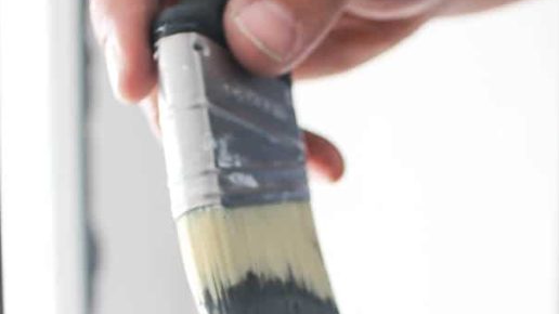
**Question:** So how far away from us is the spot at (228, 260) in this picture (centimeters)?
**Answer:** 39.1 centimeters

**Question:** What's the length of the vector from the metal ferrule at (225, 130) to the angled paint brush at (247, 192) (centimeters)?
**Answer:** 1.8 centimeters

**Question:** Report the depth value at the metal ferrule. [centimeters]
**Answer:** 39.3 centimeters

**Question:** How far back from the lens is the angled paint brush at (247, 192) (centimeters)?
**Answer:** 40.2 centimeters

**Question:** What distance is the spot at (241, 274) from the camera at (centimeters)?
**Answer:** 39.5 centimeters

